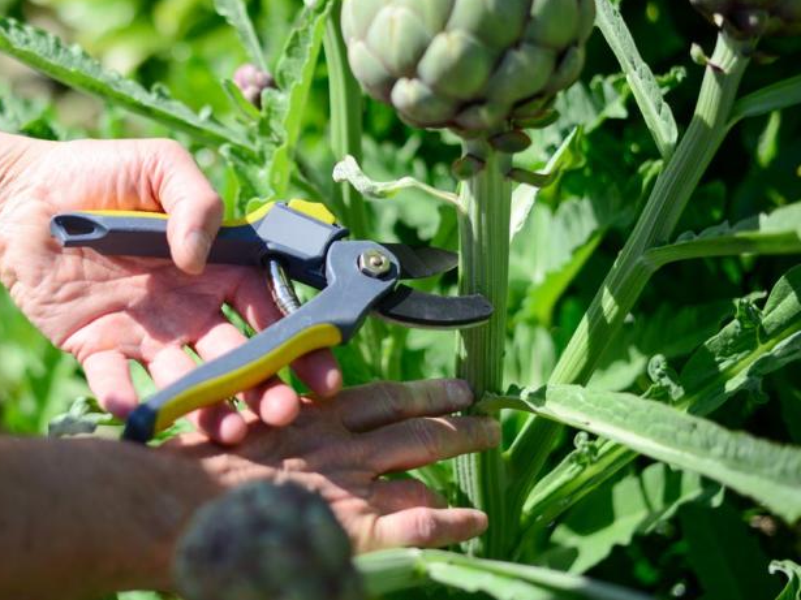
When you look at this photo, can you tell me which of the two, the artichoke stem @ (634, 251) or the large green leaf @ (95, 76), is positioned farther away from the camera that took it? large green leaf
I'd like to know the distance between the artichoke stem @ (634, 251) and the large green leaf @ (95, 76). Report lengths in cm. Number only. 31.7
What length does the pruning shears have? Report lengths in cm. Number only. 20.5
